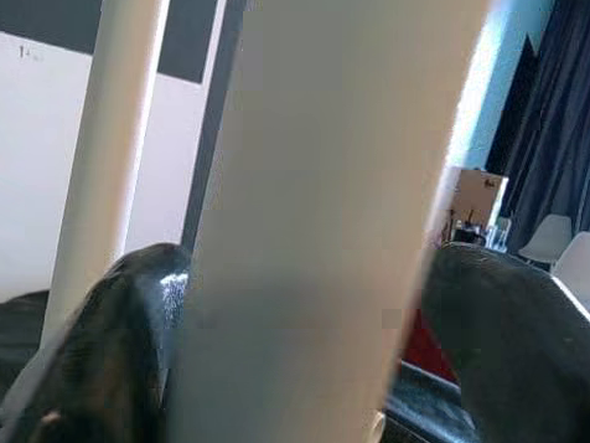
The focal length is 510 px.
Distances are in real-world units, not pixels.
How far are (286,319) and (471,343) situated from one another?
0.033m

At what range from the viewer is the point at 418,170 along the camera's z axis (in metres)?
0.064

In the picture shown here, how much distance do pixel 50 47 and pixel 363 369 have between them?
715 mm

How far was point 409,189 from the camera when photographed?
2.51 inches

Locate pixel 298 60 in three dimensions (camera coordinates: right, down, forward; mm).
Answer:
(0, -20, 64)

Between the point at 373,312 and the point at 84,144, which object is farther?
the point at 84,144

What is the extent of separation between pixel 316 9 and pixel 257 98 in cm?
1.3

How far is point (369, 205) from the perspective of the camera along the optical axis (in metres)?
0.062

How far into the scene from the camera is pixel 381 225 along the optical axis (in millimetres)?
63

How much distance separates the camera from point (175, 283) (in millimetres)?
77

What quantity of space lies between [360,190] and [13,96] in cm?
68.6

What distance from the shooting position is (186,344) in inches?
2.77

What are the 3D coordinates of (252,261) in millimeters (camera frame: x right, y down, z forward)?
(-6, 5, 65)

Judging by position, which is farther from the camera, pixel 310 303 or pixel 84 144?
pixel 84 144

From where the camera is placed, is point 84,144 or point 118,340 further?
point 84,144

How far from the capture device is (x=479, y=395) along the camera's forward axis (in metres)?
0.077

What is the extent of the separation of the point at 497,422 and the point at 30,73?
708 millimetres

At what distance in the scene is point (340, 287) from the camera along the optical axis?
63mm

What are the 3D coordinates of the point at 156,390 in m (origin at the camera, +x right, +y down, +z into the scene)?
(-0.019, 0.024, 0.069)

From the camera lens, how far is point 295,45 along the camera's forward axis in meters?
0.064

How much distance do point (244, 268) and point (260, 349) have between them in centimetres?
1.1
